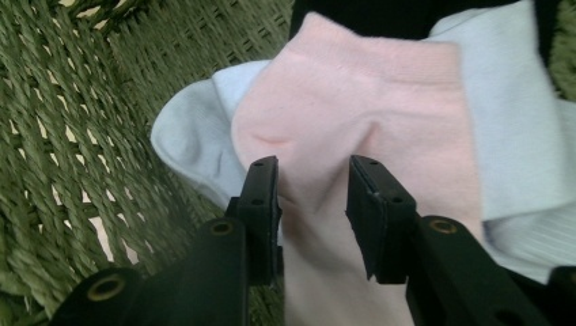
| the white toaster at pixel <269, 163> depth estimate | Not in this picture |
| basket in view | True |
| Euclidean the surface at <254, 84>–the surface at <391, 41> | 5.9 centimetres |
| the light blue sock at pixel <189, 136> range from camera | 14.1 centimetres |
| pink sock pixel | <353, 95> |
